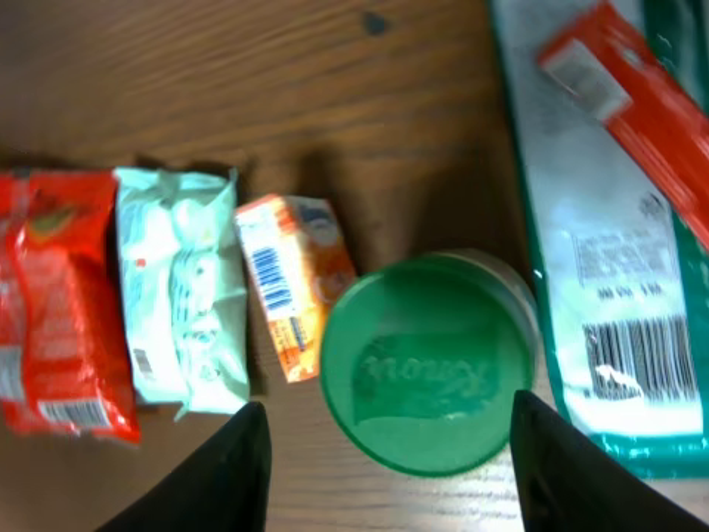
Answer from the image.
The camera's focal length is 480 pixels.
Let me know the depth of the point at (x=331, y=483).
25.1 cm

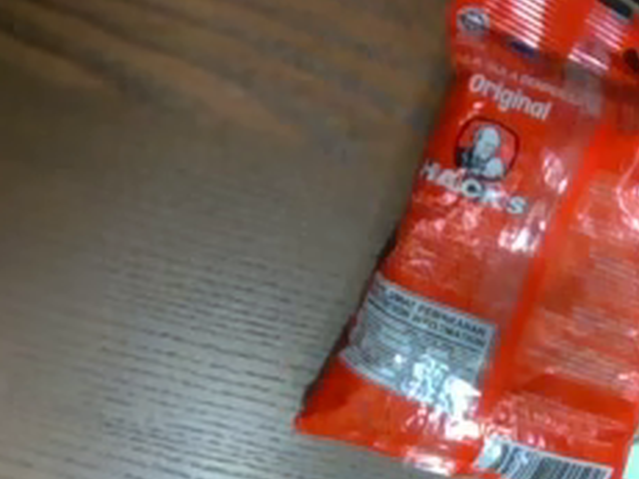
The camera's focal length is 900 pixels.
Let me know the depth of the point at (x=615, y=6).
26.1 cm

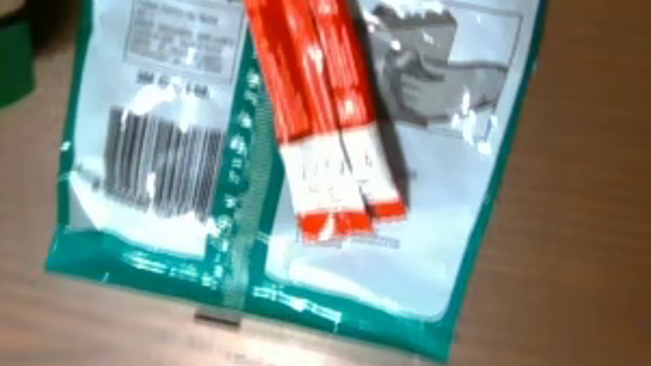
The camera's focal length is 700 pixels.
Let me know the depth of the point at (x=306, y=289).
23.3 cm

